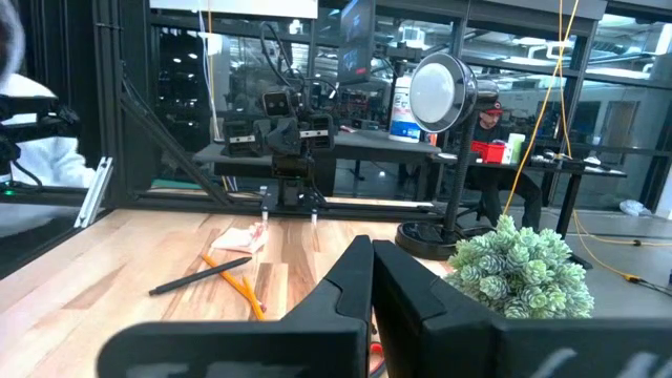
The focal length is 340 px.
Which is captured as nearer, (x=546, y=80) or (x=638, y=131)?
(x=546, y=80)

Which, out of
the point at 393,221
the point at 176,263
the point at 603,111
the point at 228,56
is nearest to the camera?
the point at 176,263

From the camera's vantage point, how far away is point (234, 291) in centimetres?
45.3

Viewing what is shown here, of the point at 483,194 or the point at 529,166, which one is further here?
the point at 483,194

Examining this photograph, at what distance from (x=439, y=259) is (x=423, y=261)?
3.3 cm

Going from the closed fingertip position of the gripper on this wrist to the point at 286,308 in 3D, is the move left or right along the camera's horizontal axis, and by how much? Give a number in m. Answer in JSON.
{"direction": "left", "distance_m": 0.084}

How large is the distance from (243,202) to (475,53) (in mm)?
3500

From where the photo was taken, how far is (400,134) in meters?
1.165

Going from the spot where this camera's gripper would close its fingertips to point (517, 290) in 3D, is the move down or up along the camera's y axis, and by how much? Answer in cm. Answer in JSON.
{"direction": "down", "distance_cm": 8.4}

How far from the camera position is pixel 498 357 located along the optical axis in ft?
0.118

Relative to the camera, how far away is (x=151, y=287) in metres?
0.441

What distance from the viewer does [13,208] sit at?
25.24 inches

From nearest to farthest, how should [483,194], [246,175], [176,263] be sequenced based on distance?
[176,263], [246,175], [483,194]

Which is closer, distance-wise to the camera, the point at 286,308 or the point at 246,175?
the point at 286,308

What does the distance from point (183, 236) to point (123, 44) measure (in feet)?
1.332

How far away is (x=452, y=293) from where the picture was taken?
67 millimetres

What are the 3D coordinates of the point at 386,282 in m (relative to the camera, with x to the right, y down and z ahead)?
(0.010, 0.022, 0.080)

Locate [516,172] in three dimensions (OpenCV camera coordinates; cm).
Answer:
(130.8, -11.5, 255.9)

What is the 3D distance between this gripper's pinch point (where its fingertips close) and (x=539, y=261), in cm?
29.5

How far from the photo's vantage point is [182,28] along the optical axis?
3235 mm

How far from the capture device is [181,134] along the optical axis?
3.456 m

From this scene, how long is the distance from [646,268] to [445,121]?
322.8 cm

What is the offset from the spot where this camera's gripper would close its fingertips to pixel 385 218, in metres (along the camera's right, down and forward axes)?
(0.087, 0.053, 0.676)

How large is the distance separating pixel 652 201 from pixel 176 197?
550.1 centimetres

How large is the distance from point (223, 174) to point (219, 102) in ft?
8.730

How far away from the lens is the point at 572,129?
4.059 meters

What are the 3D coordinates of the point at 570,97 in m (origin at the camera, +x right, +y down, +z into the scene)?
(2.428, -0.970, 3.589)
